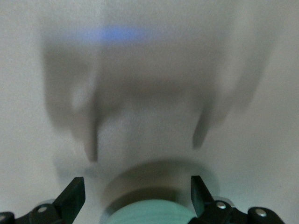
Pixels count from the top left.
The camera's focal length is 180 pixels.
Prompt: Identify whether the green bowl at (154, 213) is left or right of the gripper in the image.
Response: right

